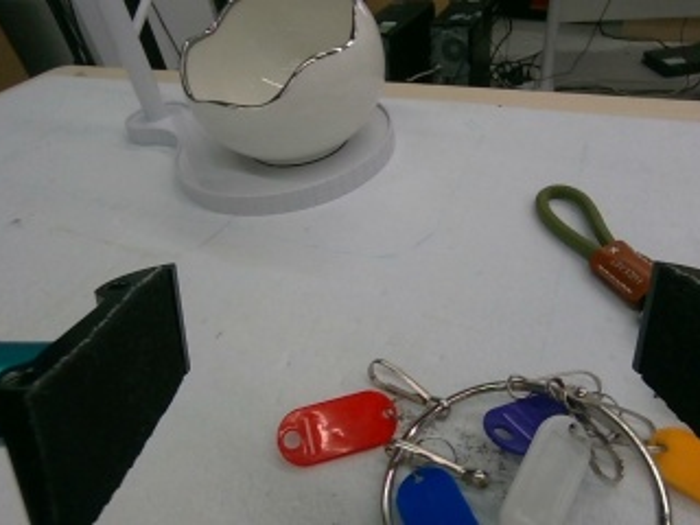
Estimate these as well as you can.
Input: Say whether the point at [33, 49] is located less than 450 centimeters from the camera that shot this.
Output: Yes.
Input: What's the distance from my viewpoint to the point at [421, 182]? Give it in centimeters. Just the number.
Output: 31.8
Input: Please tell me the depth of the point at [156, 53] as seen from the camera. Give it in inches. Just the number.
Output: 53.7
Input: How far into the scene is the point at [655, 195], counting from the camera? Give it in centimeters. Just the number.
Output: 27.5
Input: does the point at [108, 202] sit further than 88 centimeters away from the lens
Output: No.
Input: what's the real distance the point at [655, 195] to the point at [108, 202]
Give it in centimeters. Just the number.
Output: 36.7
